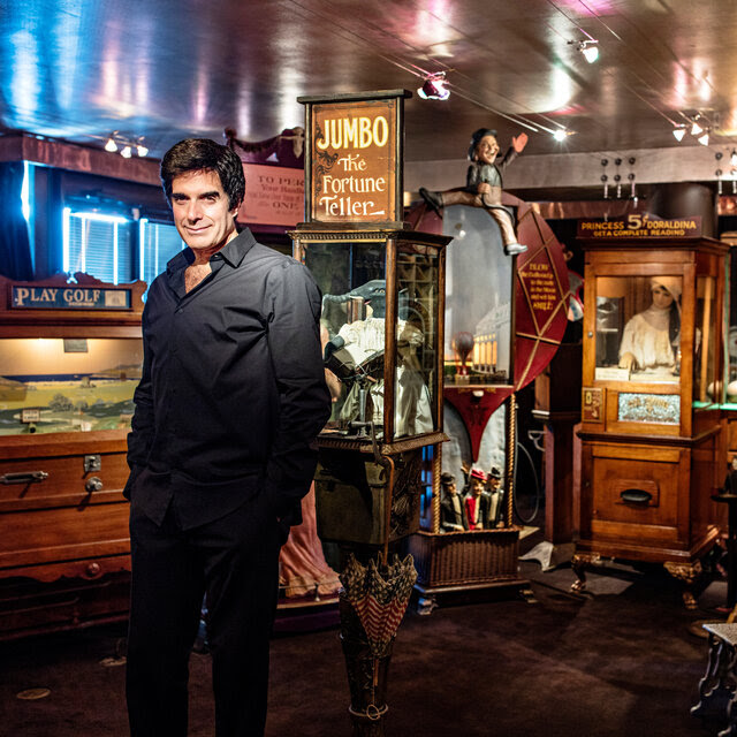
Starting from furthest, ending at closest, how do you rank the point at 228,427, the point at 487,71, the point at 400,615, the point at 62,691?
the point at 487,71
the point at 62,691
the point at 400,615
the point at 228,427

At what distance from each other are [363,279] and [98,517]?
1.81 m

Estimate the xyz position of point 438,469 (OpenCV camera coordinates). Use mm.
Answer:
(375, 543, 5137)

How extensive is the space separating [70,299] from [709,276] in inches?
142

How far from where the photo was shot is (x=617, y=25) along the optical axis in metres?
4.57

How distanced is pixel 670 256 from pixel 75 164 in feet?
18.7

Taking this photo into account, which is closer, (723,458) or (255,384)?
(255,384)

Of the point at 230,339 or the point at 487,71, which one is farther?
the point at 487,71

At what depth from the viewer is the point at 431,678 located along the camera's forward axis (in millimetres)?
4141

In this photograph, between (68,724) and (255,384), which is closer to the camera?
(255,384)

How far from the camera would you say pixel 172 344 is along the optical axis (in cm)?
231

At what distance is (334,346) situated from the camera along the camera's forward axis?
3.29 metres

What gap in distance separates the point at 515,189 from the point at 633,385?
3074 mm

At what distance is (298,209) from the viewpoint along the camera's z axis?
4.77 m

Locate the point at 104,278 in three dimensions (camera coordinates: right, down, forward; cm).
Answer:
(-274, -94, 988)

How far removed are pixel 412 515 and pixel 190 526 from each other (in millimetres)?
1380

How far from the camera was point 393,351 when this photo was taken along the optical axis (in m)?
3.25

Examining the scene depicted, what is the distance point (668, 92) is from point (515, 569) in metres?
3.01

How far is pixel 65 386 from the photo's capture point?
439 centimetres

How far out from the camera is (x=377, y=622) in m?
3.10

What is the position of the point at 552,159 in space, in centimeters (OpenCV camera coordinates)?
(150, -171, 778)

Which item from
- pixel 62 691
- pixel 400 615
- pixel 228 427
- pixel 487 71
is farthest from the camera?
pixel 487 71

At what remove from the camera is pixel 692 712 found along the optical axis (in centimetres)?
377
